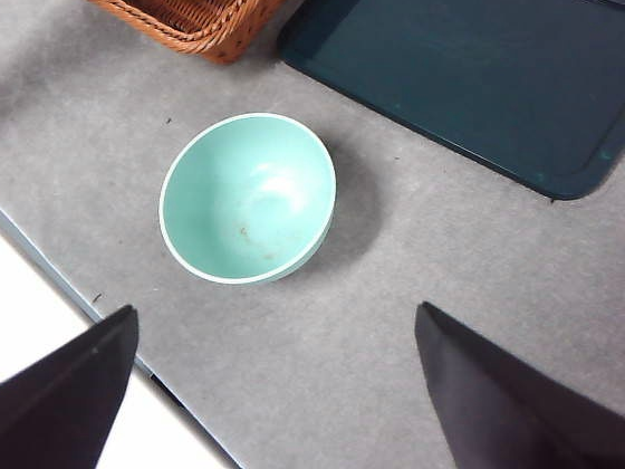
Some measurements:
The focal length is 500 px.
Q: Are the gripper and the mint-teal bowl at pixel [247, 203] aligned to within 3 cm?
[A] Yes
[B] No
A: B
Q: Are the gripper and the basket at pixel [214, 27] aligned to within 4.3 cm?
[A] Yes
[B] No
A: B
Q: how far in front of the tool tip is the basket at pixel [214, 27], along the approach
[A] 129 cm
[B] 15 cm
[C] 30 cm
[D] 62 cm
A: C
